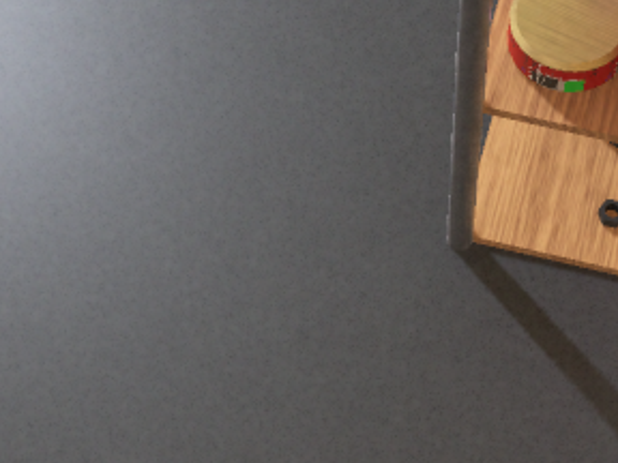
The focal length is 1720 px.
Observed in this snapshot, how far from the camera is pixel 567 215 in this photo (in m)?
1.356

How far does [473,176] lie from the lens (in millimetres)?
1256

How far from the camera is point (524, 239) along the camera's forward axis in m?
1.348

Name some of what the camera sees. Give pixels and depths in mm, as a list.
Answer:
- can [569,31]: 1165 mm

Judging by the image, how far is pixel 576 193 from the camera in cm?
136.5
